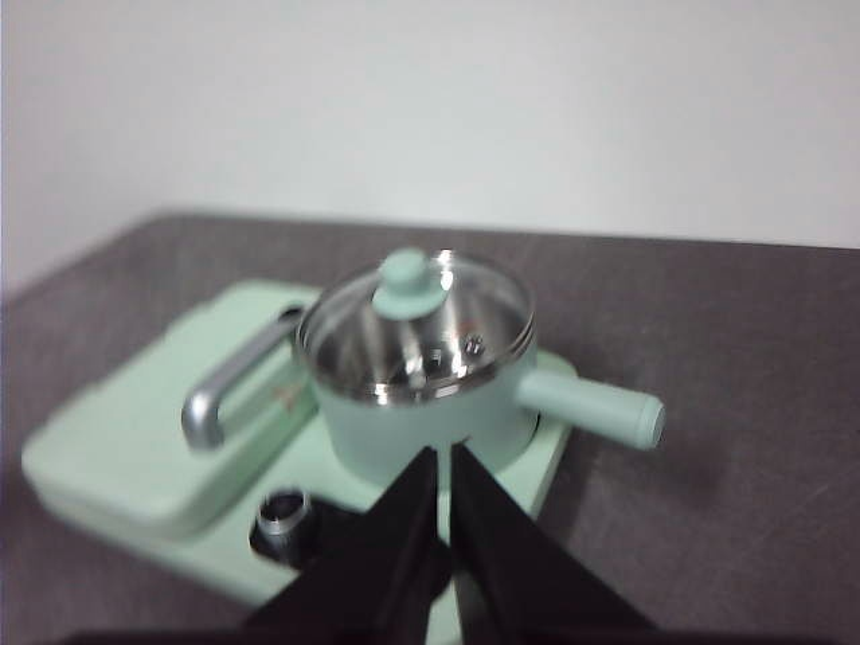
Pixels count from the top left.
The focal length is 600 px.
State the distance between the gripper fingertips and the mint-green knob at pixel (410, 292). In mm, please. Tell me briefly.

approx 263 millimetres

